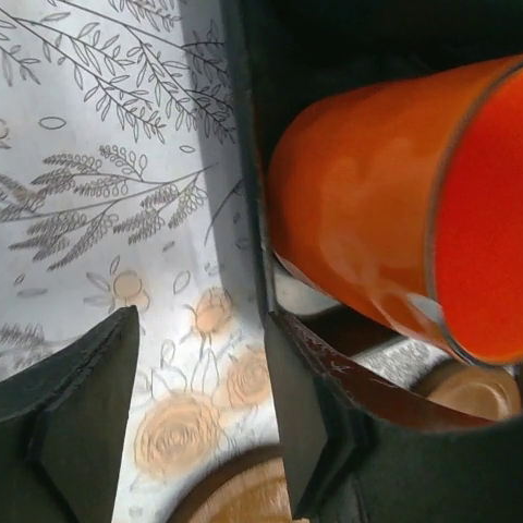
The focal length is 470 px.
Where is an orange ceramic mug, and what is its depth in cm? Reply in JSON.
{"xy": [490, 196], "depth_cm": 15.7}
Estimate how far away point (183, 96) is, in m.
0.17
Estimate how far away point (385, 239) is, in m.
0.12
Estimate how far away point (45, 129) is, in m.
0.15
